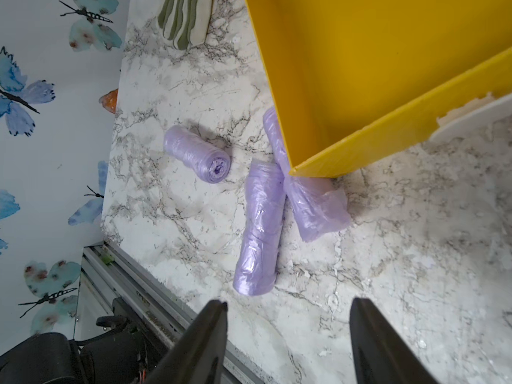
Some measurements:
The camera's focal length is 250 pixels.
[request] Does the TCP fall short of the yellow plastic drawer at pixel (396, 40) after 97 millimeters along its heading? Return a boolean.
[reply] True
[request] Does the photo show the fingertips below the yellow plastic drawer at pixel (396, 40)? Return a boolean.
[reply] True
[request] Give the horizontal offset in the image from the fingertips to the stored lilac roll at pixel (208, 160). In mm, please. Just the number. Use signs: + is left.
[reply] 77
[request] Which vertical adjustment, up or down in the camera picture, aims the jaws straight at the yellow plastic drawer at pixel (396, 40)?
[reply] up
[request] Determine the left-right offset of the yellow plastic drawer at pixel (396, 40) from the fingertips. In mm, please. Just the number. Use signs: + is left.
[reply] -79
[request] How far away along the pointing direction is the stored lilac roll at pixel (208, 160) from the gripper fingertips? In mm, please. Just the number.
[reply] 174
